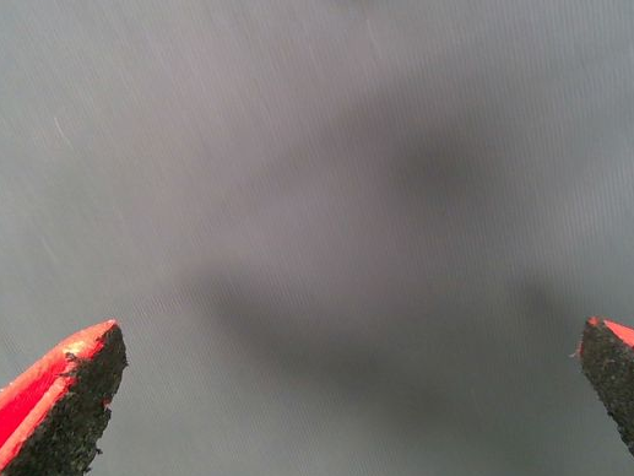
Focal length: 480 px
Prompt: How far are the spot at pixel (532, 373) and the spot at pixel (315, 259) from each other? (Unit: centimeters)
Response: Approximately 8.3 centimetres

Prompt: Checking: how far is the spot at pixel (464, 245) from my camera right now? (Unit: centimeters)
Response: Approximately 14.4 centimetres

Prompt: Depth estimate for the spot at pixel (315, 259), please. (Unit: centimeters)
Response: Approximately 14.9 centimetres

Prompt: Say how far the spot at pixel (292, 49) is from the spot at pixel (445, 438). (Unit: centimeters)
Response: Approximately 14.1 centimetres

Prompt: Camera-to-spot at pixel (101, 237) range? (Unit: centimeters)
Response: Approximately 14.9 centimetres

